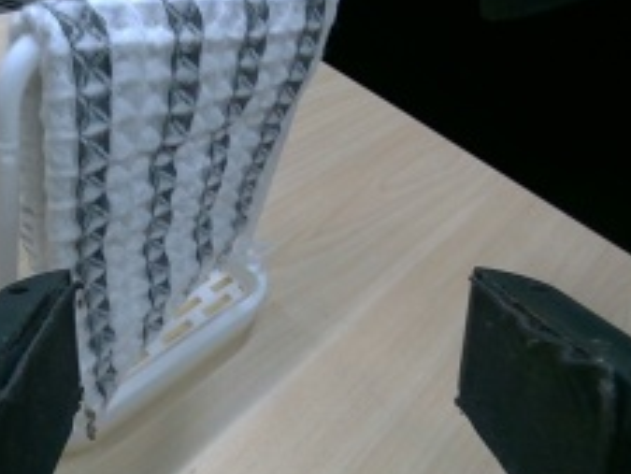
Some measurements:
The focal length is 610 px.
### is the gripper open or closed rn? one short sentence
The gripper is open.

### Is the towel near (192, 138) at less than 37 centimeters from the camera?
Yep

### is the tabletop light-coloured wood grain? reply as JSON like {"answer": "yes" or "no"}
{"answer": "yes"}

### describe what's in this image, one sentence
A white cloth with dark patterned stripes hangs over a white rack with a slotted base on a light wood table, with two dark gripper fingers in the foreground.

### distance from camera to the surface at (208, 21)? I need it in cm.
17.9 centimeters

### How far off is the towel near (192, 138) from the surface at (99, 237)? I need it in cm.
4.9 centimeters

### Taking the surface at (531, 469) as the reference, how far behind it is the surface at (116, 419) in depth? I need it in cm.
17.8 centimeters

